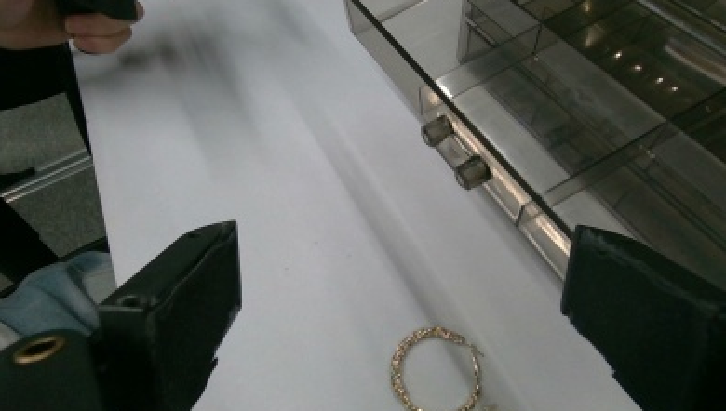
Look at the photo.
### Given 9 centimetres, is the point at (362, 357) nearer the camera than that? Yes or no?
No.

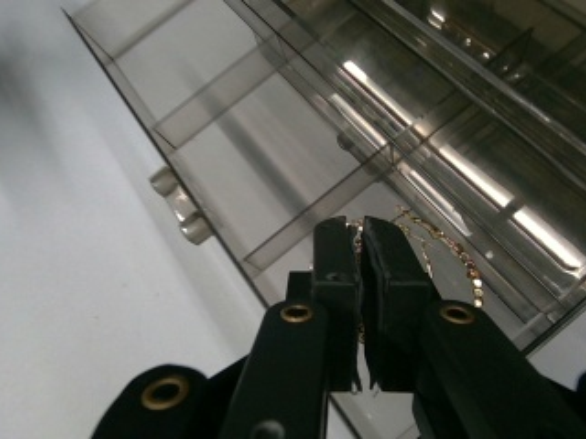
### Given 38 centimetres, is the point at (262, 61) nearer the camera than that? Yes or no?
Yes.

